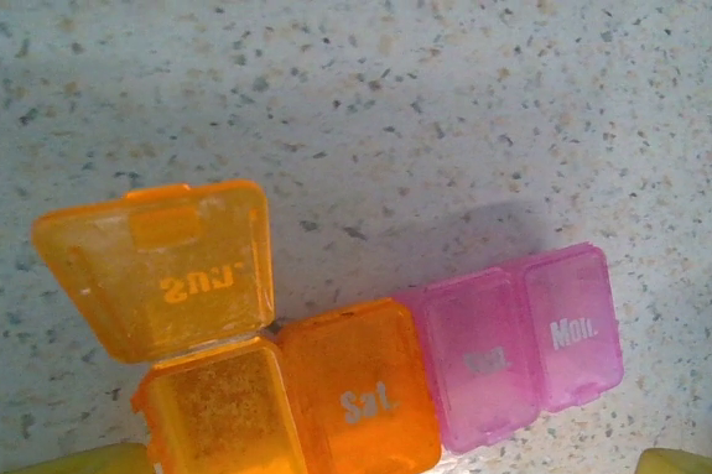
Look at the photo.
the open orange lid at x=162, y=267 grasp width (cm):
3.2
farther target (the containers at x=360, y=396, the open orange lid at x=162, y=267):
containers
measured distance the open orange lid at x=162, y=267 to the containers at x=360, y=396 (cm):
4.8
